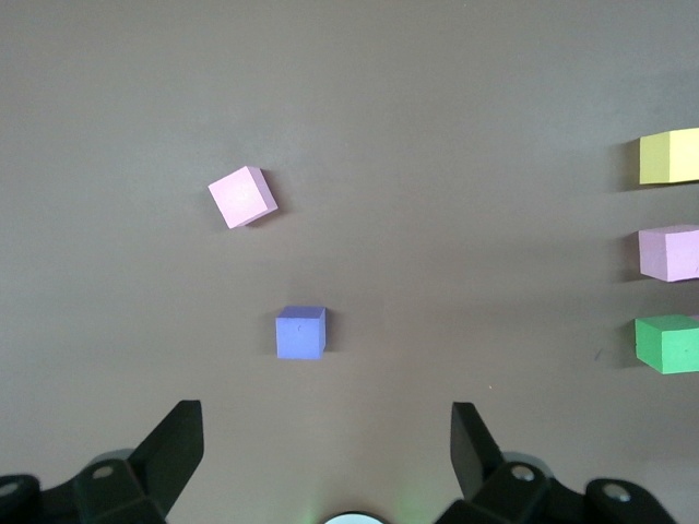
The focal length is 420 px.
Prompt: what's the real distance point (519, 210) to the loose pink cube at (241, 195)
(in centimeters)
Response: It comes to 38.0 centimeters.

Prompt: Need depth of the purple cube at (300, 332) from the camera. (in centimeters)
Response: The purple cube at (300, 332) sits about 58.0 centimeters away.

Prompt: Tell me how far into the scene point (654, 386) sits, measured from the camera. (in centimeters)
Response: I'd say 61.7 centimeters.

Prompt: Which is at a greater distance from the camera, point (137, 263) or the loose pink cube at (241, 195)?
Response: Probably point (137, 263).

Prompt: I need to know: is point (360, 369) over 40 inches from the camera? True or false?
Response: False.

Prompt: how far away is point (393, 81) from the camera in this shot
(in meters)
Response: Estimated at 0.573 meters.

